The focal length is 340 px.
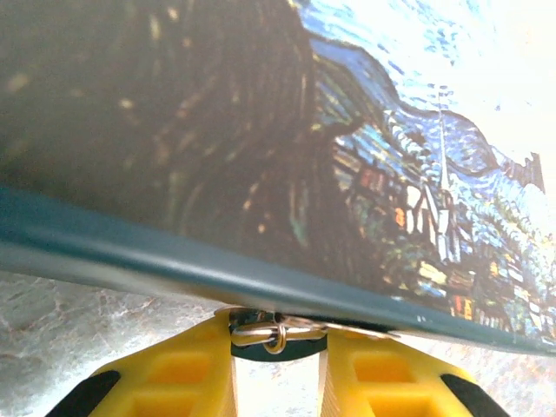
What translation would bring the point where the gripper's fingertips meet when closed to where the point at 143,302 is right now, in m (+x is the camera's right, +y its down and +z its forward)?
(-0.046, -0.002, 0.025)

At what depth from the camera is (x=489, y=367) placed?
0.942ft

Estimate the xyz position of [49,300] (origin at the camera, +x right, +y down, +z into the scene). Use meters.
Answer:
(-0.067, 0.027, 0.102)

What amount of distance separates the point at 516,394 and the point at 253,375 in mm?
315

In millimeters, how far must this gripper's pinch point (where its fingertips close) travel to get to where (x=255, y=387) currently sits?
67

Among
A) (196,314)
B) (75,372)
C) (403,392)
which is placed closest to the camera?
(403,392)

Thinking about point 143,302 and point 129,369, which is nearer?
point 129,369

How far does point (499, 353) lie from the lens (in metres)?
0.300

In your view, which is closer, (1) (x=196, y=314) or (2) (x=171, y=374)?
(2) (x=171, y=374)

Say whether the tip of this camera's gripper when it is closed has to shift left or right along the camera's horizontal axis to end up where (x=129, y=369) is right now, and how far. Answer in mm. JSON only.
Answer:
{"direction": "left", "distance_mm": 29}

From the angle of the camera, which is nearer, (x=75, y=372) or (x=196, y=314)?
(x=75, y=372)

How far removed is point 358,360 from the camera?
7.1 cm

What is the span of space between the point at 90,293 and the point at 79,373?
2.5 centimetres

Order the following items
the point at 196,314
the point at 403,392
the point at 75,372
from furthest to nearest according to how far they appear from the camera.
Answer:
the point at 196,314 → the point at 75,372 → the point at 403,392

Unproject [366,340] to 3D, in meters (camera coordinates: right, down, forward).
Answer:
(0.021, 0.029, 0.076)

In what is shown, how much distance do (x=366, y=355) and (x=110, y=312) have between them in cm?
8.3

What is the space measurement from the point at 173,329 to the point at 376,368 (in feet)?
0.259

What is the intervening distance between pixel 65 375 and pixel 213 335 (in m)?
0.059

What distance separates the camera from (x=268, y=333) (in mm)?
62

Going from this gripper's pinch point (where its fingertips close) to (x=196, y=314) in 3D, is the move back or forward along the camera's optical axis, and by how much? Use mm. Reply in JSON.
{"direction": "forward", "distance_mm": 36}

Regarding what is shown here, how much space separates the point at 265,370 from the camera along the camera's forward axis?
0.487 ft

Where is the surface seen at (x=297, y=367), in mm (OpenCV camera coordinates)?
(11, 74, 159)

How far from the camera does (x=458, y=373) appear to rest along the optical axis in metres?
0.063

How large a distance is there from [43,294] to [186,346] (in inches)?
2.22

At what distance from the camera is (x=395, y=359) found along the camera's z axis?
7.0cm

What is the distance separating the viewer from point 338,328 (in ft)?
0.258

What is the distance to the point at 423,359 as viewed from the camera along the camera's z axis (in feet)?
0.224
